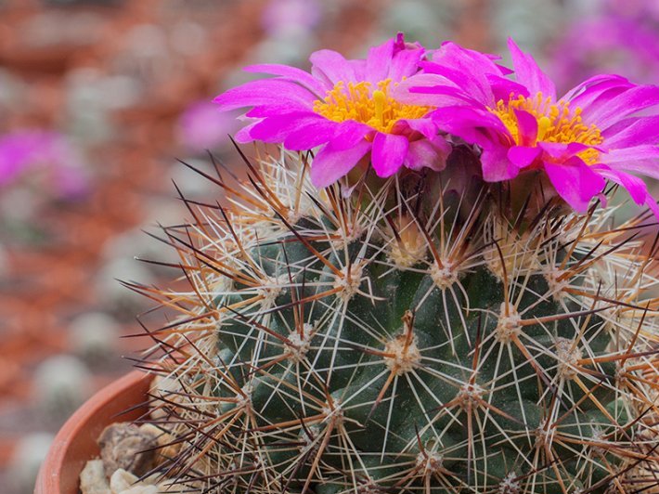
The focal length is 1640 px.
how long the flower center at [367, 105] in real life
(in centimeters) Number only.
1.7
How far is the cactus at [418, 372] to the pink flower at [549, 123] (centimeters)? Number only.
4.2
